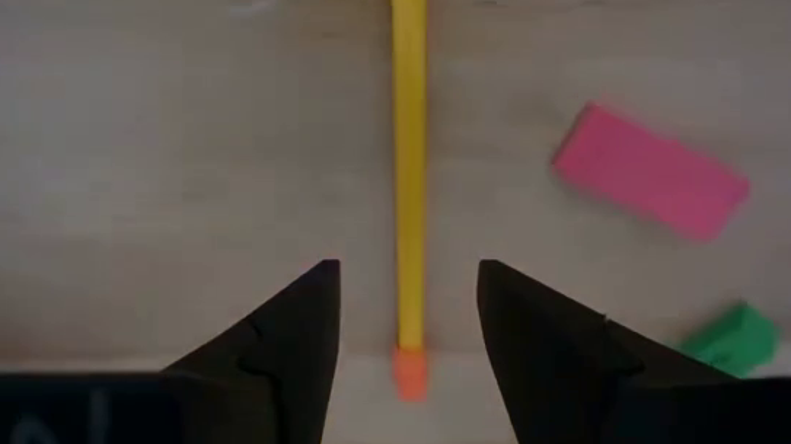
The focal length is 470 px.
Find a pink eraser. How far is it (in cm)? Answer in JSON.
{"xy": [632, 166], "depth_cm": 12.1}
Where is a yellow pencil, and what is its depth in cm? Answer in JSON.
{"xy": [415, 387], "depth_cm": 15.2}
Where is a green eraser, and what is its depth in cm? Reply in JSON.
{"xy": [733, 344], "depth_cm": 15.2}
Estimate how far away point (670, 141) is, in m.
0.121
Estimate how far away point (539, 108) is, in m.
0.118
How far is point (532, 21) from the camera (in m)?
0.108
